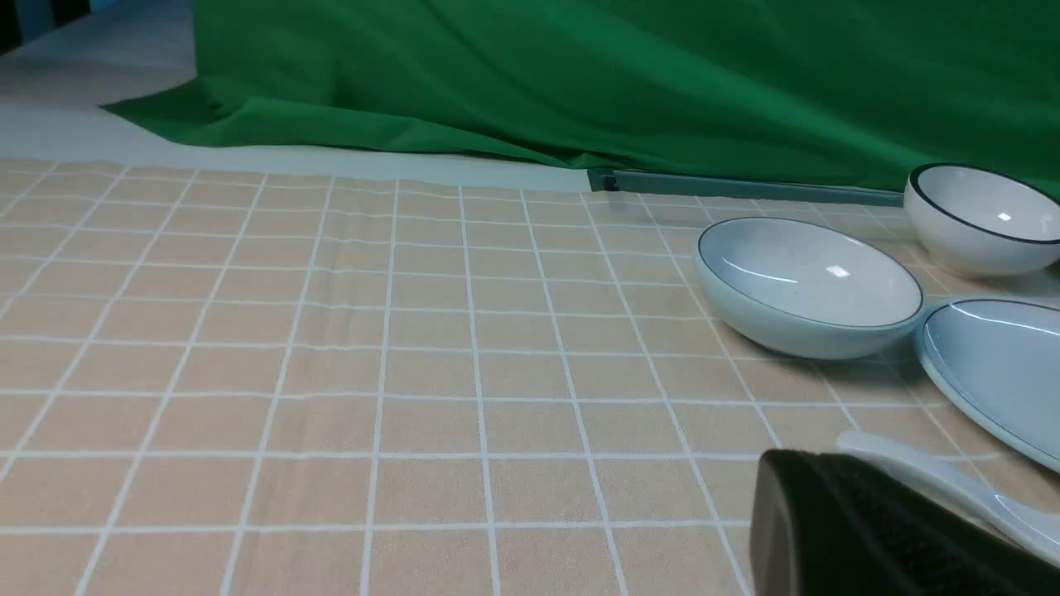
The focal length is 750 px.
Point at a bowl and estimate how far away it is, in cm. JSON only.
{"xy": [807, 285], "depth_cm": 49.3}
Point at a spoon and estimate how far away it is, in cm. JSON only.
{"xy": [952, 488], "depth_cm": 35.0}
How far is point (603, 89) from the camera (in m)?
0.622
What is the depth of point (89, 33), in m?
0.800
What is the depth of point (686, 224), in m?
0.567
